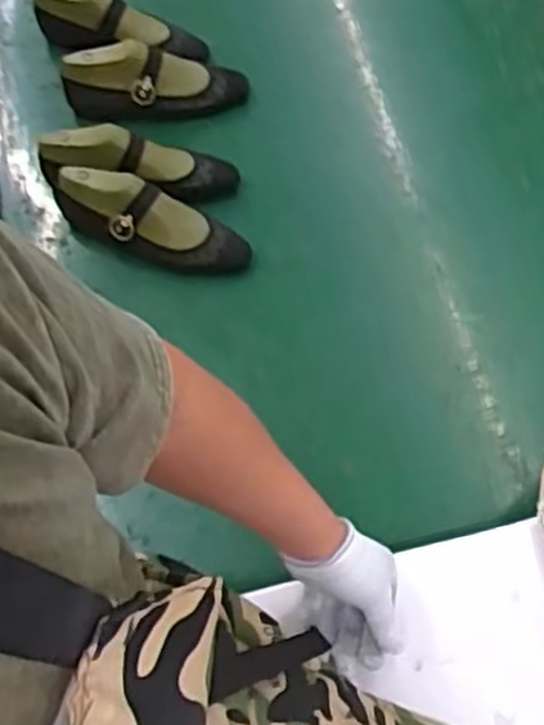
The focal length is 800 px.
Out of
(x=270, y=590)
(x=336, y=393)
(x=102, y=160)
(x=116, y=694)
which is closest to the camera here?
(x=116, y=694)

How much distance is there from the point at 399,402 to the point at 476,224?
0.961 feet

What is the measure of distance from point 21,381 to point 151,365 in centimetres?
18.9

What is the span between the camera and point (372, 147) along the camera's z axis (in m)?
1.10

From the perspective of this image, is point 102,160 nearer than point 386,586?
No

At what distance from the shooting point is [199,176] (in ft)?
3.43

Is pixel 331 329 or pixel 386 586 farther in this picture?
pixel 331 329

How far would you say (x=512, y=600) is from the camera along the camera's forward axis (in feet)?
2.39

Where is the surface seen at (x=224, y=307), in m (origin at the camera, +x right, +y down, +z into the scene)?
(-0.054, -0.065, 0.988)

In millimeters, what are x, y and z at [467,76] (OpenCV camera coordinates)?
(290, -420, 1171)

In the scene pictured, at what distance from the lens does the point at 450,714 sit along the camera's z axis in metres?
0.68

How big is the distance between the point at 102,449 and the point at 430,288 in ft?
2.18

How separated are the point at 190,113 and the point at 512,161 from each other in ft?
1.49

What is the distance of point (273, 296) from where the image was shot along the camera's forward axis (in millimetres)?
996

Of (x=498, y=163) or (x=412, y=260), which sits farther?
(x=498, y=163)

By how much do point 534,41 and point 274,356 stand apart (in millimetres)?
643

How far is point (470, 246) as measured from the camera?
1.01m

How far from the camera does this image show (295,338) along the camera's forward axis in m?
0.97

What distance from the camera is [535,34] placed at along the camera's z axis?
117.5 cm

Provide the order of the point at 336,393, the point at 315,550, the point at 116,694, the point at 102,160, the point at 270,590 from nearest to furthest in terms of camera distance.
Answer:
the point at 116,694 → the point at 315,550 → the point at 270,590 → the point at 336,393 → the point at 102,160

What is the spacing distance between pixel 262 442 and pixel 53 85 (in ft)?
2.69

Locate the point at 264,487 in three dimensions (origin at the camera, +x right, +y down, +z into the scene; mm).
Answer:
(-4, 97, 613)

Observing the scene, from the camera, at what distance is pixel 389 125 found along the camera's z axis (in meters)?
1.11
